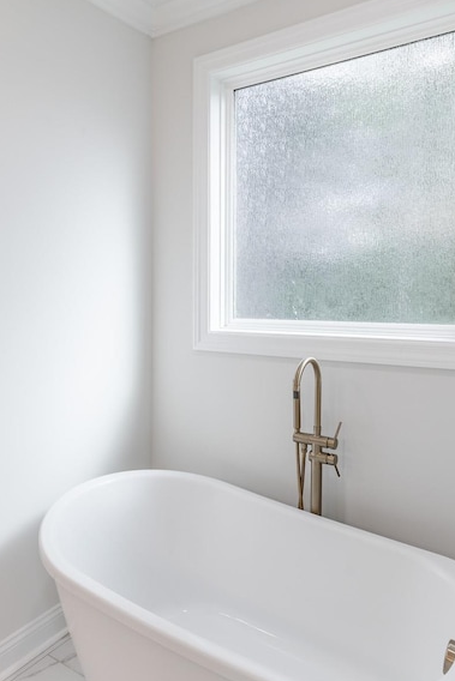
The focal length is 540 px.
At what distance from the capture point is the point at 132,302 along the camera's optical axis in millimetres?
2489

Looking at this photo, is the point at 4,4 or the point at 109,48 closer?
the point at 4,4

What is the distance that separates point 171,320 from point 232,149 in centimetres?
85

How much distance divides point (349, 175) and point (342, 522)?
4.35ft

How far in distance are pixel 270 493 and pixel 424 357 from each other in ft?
2.82

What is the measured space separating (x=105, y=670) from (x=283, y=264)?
152cm

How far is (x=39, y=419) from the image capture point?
2111 millimetres

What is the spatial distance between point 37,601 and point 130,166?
1.78m

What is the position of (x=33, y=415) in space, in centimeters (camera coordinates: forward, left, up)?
(208, 72, -26)

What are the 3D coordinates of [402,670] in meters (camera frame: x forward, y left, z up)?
(1.78, -0.52, -0.95)

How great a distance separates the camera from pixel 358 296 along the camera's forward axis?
6.99 feet

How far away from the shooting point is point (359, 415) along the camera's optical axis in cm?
203

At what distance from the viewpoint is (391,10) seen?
1747mm

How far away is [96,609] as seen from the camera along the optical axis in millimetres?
1556

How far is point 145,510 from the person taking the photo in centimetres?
225

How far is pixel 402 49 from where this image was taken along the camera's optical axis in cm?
190

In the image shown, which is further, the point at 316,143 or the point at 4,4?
the point at 316,143

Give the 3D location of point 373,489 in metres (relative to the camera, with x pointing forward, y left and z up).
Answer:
(2.03, -0.52, -0.51)

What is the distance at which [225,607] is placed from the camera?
2.15 metres

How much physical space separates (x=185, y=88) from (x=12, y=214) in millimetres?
1019
